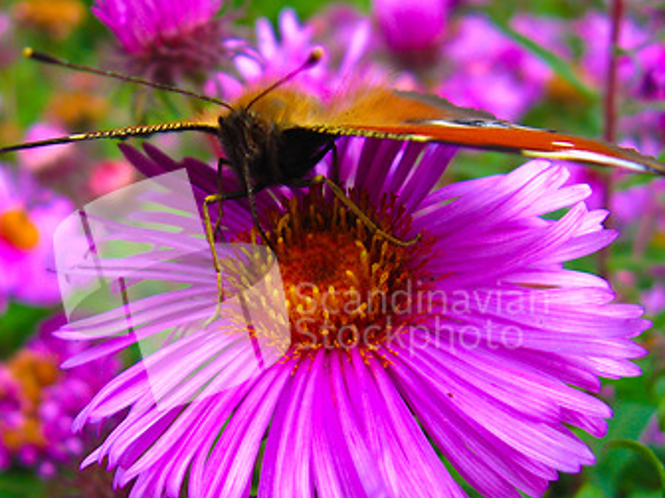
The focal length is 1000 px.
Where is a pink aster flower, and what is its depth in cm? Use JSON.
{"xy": [367, 358], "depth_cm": 7.3}
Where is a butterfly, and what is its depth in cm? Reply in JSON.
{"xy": [315, 131], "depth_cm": 6.8}
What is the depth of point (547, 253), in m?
0.068
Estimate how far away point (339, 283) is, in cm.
7.9
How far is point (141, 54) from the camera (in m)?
0.086
